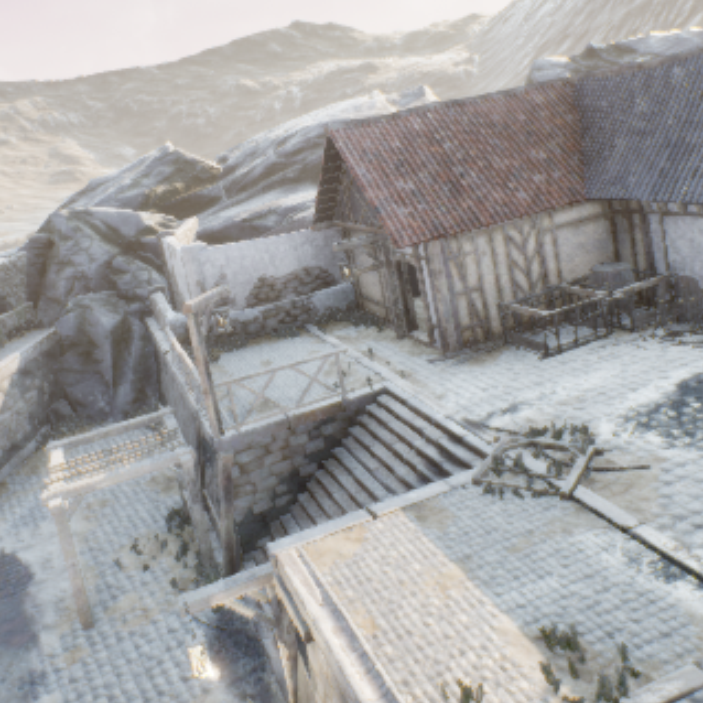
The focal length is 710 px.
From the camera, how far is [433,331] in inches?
719

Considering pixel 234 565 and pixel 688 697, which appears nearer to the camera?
pixel 688 697

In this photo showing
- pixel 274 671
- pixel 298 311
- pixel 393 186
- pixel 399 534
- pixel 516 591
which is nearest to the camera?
pixel 516 591

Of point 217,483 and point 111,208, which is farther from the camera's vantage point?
point 111,208

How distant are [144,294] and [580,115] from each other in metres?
17.6

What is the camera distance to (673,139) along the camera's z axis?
16410 mm

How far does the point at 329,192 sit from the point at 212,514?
31.0 ft

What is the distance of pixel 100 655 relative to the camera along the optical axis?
14881 millimetres

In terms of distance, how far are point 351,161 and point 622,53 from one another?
23.5 m

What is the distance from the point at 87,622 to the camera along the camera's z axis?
1565cm

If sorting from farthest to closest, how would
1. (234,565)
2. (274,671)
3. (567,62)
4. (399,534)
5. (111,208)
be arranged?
(567,62)
(111,208)
(234,565)
(274,671)
(399,534)

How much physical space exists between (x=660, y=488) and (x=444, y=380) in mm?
5883

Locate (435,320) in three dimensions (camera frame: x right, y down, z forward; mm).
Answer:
(1999, -937, 17992)

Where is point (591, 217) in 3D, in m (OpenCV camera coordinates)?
(6.07, -3.61, 18.46)

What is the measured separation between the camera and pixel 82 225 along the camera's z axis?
30038mm

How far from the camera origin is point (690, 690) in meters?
7.95

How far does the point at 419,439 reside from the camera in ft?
48.3

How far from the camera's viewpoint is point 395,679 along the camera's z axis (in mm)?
8648

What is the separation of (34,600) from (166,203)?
74.0ft

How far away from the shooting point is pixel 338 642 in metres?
9.21

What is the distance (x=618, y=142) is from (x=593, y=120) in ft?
4.93

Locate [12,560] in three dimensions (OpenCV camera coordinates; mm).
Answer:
(-8894, 5259, 18717)
